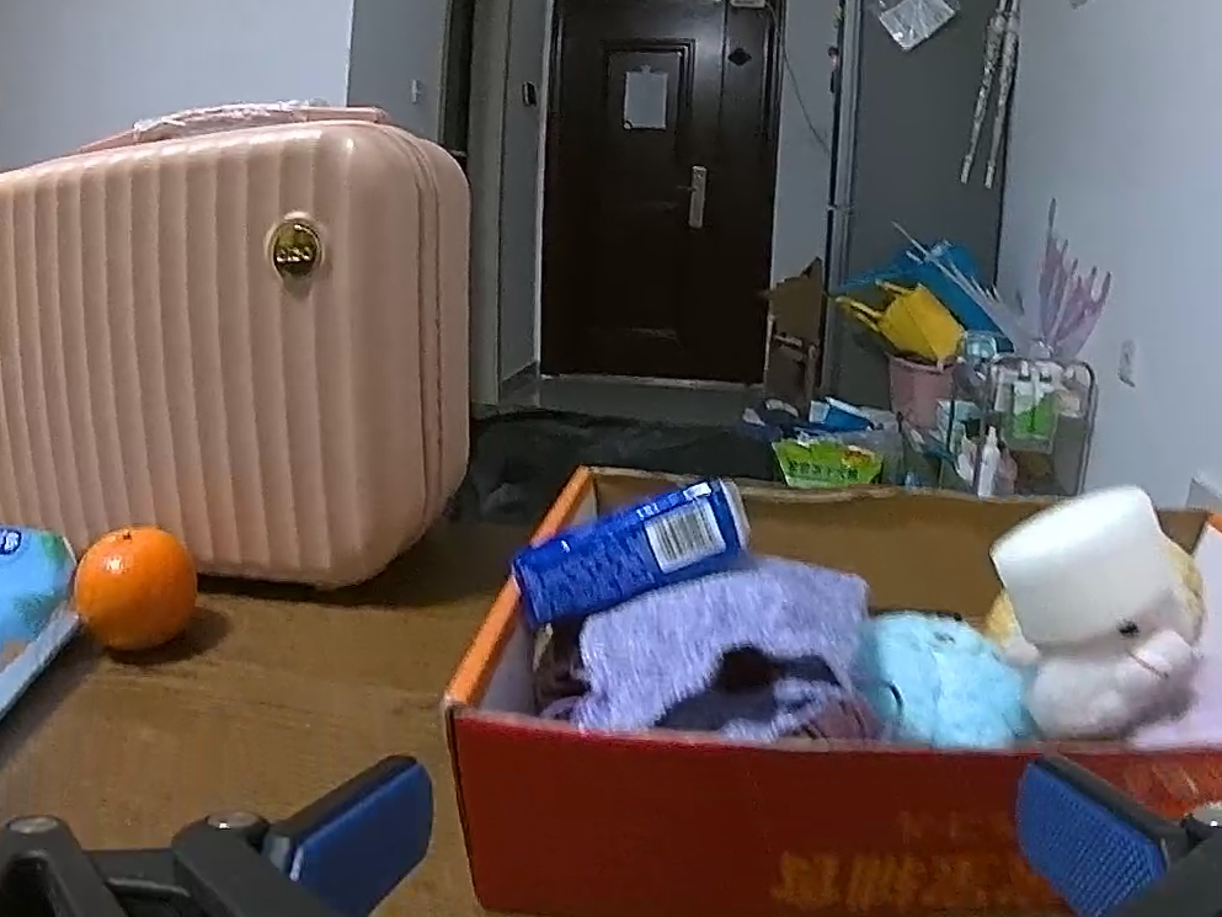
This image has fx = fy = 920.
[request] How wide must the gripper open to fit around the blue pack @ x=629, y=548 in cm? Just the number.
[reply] 2.8
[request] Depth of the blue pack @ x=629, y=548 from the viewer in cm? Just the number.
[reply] 29.1
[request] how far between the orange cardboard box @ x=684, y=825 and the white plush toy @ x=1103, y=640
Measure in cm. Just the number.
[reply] 15.4
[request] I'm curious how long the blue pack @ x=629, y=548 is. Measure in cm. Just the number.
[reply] 7.8
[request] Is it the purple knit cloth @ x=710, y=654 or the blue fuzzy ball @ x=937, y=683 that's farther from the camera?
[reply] blue fuzzy ball
